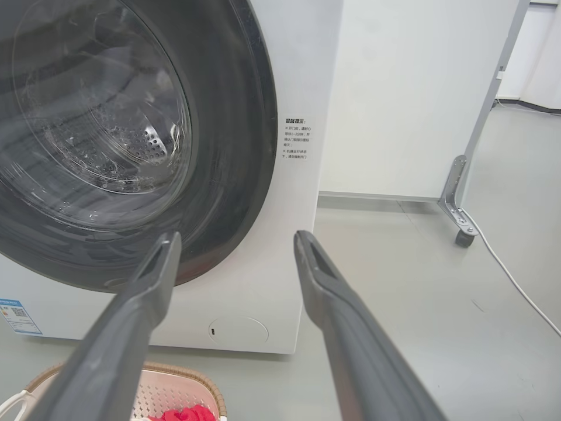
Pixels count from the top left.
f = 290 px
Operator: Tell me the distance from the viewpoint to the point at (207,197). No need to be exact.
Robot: Approximately 14 inches.
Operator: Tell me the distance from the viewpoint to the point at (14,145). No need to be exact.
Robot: 14 inches, roughly.
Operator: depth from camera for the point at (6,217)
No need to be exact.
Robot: About 15 inches from the camera.
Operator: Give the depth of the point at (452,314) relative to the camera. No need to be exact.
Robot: 29 inches.
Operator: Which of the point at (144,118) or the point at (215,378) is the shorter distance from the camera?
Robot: Closer: the point at (144,118)
